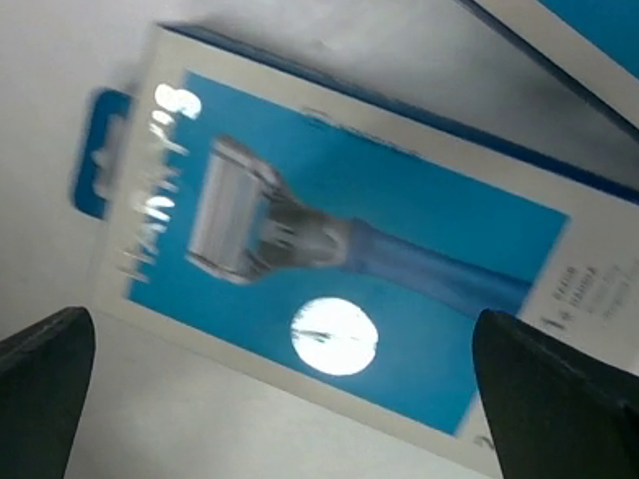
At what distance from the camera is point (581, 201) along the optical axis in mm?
203

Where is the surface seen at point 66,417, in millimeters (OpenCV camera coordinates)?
(-52, 37, 130)

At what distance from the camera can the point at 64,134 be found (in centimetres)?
25.9

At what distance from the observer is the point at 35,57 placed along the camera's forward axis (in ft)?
0.822

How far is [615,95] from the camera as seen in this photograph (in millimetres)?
193

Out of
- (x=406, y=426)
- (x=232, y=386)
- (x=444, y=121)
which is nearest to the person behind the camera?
(x=444, y=121)

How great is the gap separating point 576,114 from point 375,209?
0.079m

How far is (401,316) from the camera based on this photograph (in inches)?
8.78

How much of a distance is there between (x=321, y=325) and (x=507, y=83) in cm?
10.7

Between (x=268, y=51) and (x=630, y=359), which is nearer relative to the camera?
(x=630, y=359)

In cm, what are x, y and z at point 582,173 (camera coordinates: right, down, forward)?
(8.5, -2.1, 21.2)

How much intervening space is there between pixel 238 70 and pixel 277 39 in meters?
0.036

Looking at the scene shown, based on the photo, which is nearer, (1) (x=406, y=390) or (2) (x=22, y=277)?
(1) (x=406, y=390)

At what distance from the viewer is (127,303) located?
0.239m

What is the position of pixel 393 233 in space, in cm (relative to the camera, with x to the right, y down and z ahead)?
(2.4, -0.2, 21.5)

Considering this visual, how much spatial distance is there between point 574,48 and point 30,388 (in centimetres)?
17.0

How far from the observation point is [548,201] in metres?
0.204

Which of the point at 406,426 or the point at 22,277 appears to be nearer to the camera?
the point at 406,426

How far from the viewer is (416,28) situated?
0.226m

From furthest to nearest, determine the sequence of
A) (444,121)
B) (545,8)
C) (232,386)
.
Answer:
(232,386)
(444,121)
(545,8)

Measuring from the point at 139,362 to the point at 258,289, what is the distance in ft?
0.298

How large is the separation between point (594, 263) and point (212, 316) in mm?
131

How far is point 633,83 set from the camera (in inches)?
7.51
